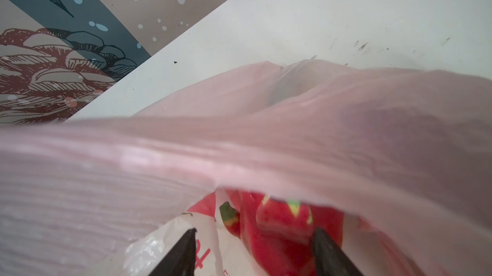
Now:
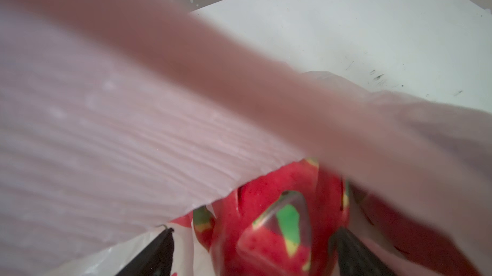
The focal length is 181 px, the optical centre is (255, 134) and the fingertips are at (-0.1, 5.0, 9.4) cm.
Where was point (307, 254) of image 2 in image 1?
[307, 210]
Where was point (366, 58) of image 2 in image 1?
[349, 32]
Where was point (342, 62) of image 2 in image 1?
[325, 42]
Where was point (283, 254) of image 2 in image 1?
[290, 216]
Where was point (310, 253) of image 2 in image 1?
[310, 209]
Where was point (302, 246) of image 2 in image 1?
[302, 206]
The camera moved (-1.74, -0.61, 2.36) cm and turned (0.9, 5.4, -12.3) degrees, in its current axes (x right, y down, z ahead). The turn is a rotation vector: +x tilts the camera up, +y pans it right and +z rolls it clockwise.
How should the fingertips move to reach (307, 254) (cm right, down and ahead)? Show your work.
In image 1: (307, 210)
Lens distortion: small
With the camera's turn undone = (307, 210) rotated by (-0.9, -5.4, 12.3) degrees = (272, 219)
Disparity in x = 272 − 307 = -35 px
Pixels from centre = 272 − 255 = 17 px
Depth = (focal length × move right − pixels from centre × move ahead) ÷ disparity = (181 × (-1.74) − 17 × 2.36) ÷ (-35) = (-314.94 − 40.12) ÷ (-35) = -355.06 ÷ (-35) = 10.1 cm
Right of the camera ≈ 2.9 cm
Down from the camera ≈ 6.3 cm
From the fingertips = (right, down, depth) − fingertips = (2.9, 6.3, 10.1) − (-0.1, 5.0, 9.4) = (3.0, 1.3, 0.7) cm
Would the fingertips close on that exact spot? maybe
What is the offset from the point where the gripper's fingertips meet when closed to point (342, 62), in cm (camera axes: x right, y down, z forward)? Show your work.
In image 1: (325, 42)
Lens distortion: small
With the camera's turn undone = (325, 42) rotated by (-0.9, -5.4, 12.3) degrees = (322, 63)
Disparity in x = 322 − 342 = -20 px
Pixels from centre = 322 − 255 = 67 px
Depth = (focal length × move right − pixels from centre × move ahead) ÷ disparity = (181 × (-1.74) − 67 × 2.36) ÷ (-20) = (-314.94 − 158.12) ÷ (-20) = -473.06 ÷ (-20) = 23.7 cm
Right of the camera ≈ 11.4 cm
Down from the camera ≈ -8.8 cm
From the fingertips = (right, down, depth) − fingertips = (11.4, -8.8, 23.7) − (-0.1, 5.0, 9.4) = (11.5, -13.8, 14.3) cm
Would the fingertips close on that exact spot? no
